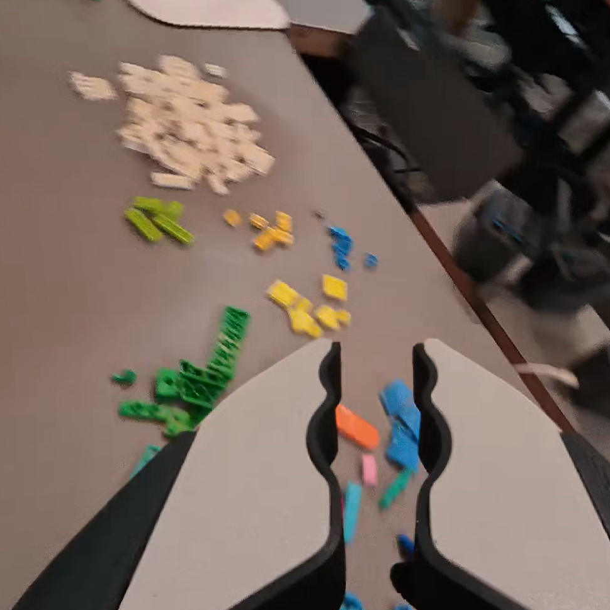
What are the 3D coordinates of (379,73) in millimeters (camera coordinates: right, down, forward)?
(93, -257, 615)

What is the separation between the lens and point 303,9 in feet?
2.046

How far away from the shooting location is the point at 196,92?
0.448 metres

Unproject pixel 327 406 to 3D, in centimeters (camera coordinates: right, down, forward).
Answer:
(0.5, 2.1, 10.0)

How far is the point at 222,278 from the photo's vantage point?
35.4cm

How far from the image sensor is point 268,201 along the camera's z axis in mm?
416

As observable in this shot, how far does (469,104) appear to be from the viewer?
1.796ft

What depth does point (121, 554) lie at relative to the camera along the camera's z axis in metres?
0.072

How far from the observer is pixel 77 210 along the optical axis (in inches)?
13.60

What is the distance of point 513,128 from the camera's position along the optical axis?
6.779 feet

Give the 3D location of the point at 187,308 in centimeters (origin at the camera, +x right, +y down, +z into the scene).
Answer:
(-6.8, 0.6, 33.0)

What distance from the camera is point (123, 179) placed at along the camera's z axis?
14.73 inches
